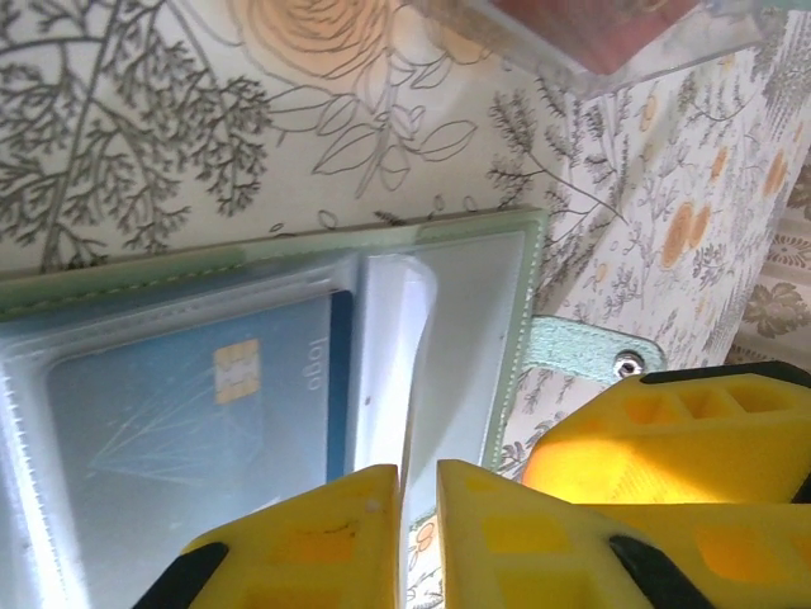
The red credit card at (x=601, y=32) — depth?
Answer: Approximately 4.9 in.
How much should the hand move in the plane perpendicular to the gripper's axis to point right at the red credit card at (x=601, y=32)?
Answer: Right 1.8 in, then up 3.1 in.
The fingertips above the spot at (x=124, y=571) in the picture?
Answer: Yes.
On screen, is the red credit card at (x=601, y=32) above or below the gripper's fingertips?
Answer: Above.
